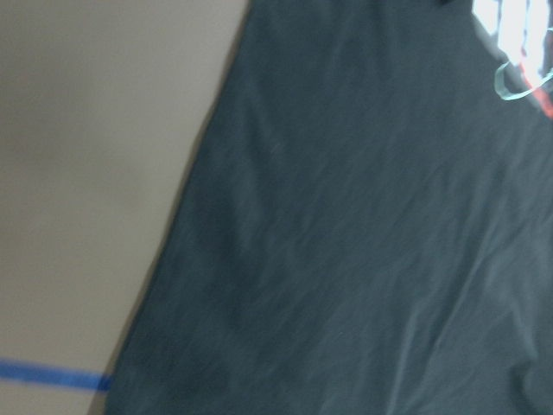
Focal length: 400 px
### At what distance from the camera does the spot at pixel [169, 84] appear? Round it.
23 centimeters

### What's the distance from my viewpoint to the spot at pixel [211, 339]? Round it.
26 centimeters

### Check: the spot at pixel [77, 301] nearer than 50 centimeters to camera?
yes

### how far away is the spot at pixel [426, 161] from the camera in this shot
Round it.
35 centimeters

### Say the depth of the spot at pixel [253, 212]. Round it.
26 centimeters

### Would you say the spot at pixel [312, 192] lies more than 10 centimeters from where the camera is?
yes

